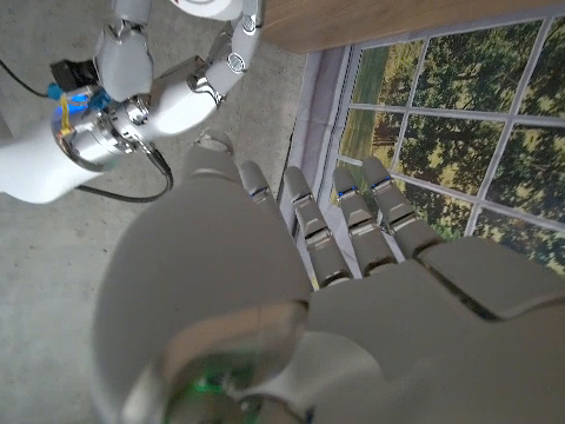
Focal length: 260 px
How far apart are the spot at pixel x=477, y=50 and the spot at pixel x=147, y=119 in real space, point to point? Answer in millimetres. No need to be exact. Format: JSON -> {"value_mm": 524}
Does the spot at pixel x=7, y=57 sit beyond the 500 mm mark from the camera? Format: JSON -> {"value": true}
the depth at the spot at pixel x=477, y=50? Answer in millimetres. No need to be exact. Format: JSON -> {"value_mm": 427}
